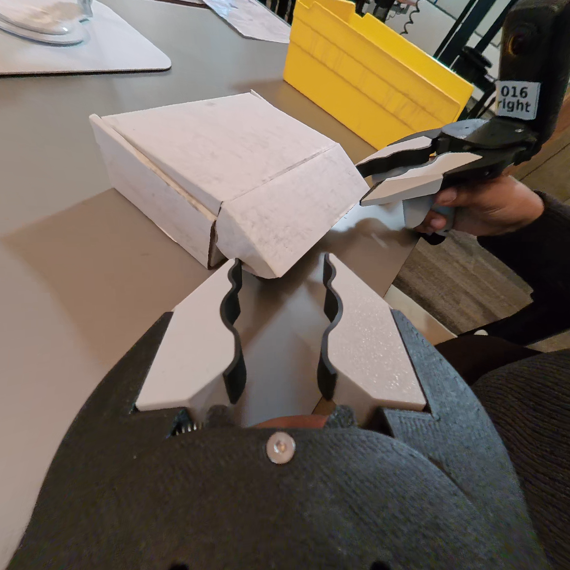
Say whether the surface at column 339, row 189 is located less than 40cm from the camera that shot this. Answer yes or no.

yes

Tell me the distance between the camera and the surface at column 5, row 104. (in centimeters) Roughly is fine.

19

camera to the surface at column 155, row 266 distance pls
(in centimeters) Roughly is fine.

17

